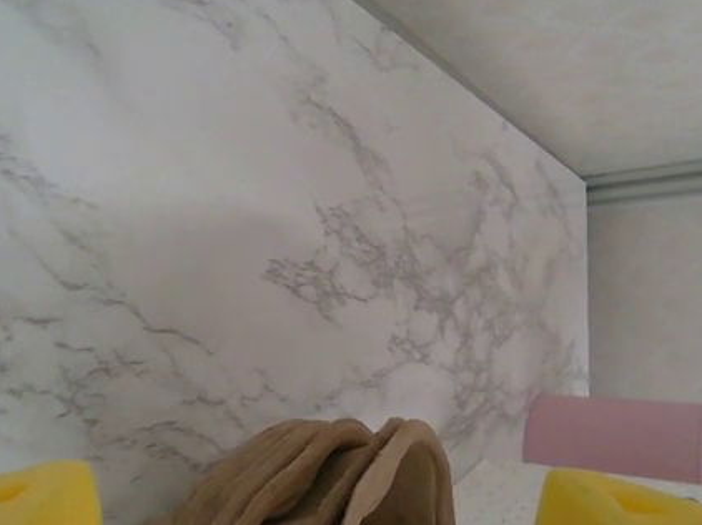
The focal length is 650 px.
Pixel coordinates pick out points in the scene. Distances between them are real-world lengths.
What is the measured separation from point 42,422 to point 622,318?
0.74 m

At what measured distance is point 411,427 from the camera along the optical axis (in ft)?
0.74

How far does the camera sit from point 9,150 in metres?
0.21

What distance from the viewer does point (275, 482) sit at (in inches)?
7.86

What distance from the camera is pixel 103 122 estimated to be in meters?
0.24

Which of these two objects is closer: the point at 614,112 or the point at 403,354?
the point at 403,354

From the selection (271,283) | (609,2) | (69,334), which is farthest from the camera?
(609,2)

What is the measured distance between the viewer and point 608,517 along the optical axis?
7.6 centimetres

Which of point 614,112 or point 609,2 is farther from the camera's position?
point 614,112

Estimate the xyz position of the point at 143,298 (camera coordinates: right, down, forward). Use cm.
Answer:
(-8.0, 1.4, 24.8)

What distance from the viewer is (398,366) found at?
1.322 ft

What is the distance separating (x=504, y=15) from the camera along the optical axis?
0.46 meters

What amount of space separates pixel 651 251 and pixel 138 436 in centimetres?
72.1

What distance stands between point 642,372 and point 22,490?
81.9 centimetres

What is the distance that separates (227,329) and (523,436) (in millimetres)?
373

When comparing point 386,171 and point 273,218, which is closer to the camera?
point 273,218

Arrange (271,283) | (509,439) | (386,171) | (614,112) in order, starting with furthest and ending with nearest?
(614,112)
(509,439)
(386,171)
(271,283)

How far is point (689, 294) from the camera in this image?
77.6 cm

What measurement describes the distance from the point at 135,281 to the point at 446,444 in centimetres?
27.9

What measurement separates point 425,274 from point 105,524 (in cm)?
26.8

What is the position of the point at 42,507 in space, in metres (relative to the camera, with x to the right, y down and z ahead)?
(-0.037, 0.029, 0.074)

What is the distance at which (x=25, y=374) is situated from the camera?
20.6 centimetres

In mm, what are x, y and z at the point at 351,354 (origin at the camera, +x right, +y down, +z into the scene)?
(0, 52, 362)
